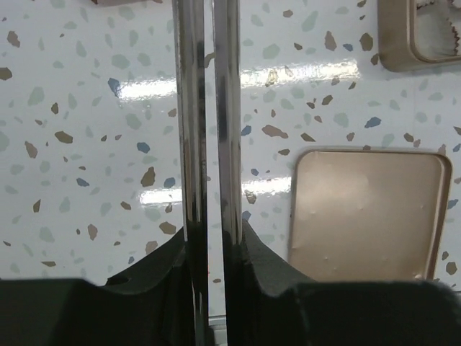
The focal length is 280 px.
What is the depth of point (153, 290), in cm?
6.1
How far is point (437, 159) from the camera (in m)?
0.333
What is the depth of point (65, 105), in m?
0.316
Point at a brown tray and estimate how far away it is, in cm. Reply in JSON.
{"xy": [369, 213], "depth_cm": 34.5}
